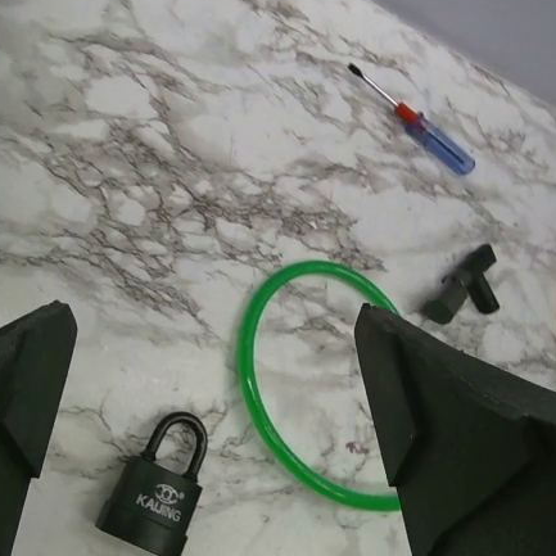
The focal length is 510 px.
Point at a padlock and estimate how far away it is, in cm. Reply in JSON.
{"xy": [148, 511], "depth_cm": 31.5}
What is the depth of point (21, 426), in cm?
11.5
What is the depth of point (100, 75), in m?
0.41
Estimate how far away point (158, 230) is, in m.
0.40
